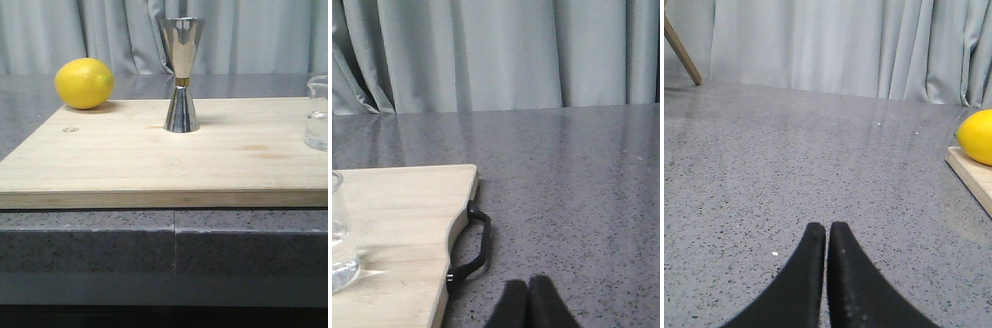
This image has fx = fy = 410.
I need the distance from the fingertips to the black handle near (x=474, y=246).
Options: 5 inches | 8 inches | 13 inches | 21 inches
-> 8 inches
